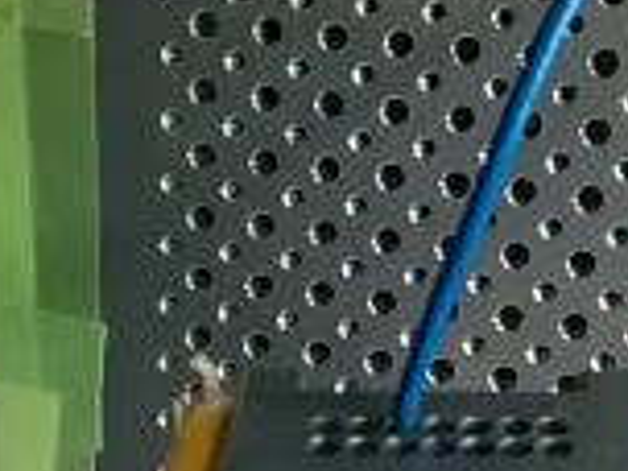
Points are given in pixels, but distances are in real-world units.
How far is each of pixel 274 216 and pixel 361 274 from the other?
0.106 ft

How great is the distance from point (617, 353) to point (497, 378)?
4.0 cm

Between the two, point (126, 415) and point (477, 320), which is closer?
point (477, 320)

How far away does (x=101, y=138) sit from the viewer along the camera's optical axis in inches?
15.66

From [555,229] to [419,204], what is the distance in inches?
1.65

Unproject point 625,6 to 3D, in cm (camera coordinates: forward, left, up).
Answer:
(34.5, -8.8, 6.4)

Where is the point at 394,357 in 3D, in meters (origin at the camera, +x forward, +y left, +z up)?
(0.390, -0.025, -0.038)

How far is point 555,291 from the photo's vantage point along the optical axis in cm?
37.3

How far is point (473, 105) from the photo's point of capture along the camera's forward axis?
0.363 metres

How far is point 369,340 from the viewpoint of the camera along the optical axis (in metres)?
0.391

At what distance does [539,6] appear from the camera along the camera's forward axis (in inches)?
13.85

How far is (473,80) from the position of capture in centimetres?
36.2

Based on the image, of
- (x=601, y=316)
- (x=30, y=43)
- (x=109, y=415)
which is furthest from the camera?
(x=109, y=415)

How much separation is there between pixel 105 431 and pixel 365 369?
9.4 cm

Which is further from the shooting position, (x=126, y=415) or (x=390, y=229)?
(x=126, y=415)

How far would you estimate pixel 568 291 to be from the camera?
14.56 inches

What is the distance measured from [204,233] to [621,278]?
0.131m

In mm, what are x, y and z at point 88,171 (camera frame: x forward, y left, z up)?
(402, 71, 20)

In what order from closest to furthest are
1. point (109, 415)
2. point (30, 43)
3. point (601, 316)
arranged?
point (601, 316) → point (30, 43) → point (109, 415)

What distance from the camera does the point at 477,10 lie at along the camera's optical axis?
357mm

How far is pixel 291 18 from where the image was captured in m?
0.372

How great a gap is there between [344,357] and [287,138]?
2.82 inches

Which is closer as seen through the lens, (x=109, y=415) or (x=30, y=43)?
(x=30, y=43)
